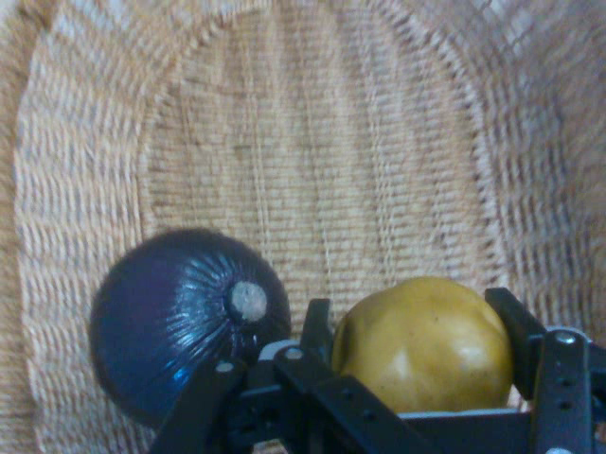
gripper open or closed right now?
open, jaws apart around an object
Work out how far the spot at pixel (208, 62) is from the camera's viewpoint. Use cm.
approximately 29 centimeters
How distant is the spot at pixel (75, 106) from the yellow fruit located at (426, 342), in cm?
approximately 20 centimeters
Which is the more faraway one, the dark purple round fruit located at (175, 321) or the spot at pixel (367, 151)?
the spot at pixel (367, 151)
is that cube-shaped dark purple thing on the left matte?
it's round, not a cube, and shiny
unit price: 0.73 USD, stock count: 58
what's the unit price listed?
0.73 USD
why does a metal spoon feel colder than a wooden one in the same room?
Metal conducts heat away from your hand faster than wood does.
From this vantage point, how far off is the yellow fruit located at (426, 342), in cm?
approximately 15 centimeters
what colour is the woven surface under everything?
tan / light brown
